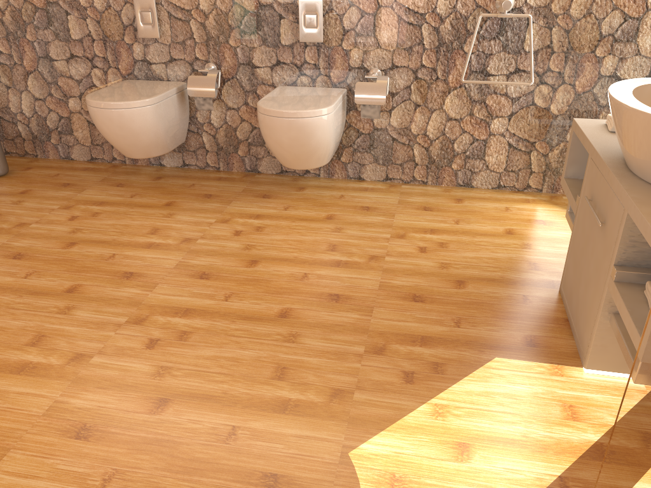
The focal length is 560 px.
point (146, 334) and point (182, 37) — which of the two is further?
point (182, 37)

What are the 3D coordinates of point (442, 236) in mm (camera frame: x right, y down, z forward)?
(526, -33, 2528)

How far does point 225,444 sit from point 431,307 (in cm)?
90

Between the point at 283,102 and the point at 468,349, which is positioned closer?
the point at 468,349

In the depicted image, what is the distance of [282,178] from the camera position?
125 inches

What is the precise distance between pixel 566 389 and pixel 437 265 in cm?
78

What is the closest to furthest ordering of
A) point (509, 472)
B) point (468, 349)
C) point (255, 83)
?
point (509, 472)
point (468, 349)
point (255, 83)

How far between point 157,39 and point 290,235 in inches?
53.3

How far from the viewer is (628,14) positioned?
2512 mm

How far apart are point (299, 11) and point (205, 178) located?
3.40 ft

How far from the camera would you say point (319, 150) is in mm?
2676

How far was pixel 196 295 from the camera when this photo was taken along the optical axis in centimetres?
210

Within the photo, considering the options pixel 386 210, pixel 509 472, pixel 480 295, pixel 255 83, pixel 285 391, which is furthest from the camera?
pixel 255 83

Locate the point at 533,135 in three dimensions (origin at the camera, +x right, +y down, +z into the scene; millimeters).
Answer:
(1044, -547, 2826)

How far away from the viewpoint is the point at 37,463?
1.41 m

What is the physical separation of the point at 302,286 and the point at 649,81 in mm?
1345

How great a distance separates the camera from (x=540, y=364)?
1742 millimetres

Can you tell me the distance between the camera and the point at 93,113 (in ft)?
8.95

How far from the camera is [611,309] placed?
5.23 feet

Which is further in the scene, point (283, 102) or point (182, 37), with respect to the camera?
point (182, 37)

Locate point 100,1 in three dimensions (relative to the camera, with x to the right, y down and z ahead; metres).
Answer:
(-1.18, -1.27, 2.96)

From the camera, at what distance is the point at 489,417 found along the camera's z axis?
1.54 m

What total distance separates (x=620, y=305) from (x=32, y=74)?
10.6 feet
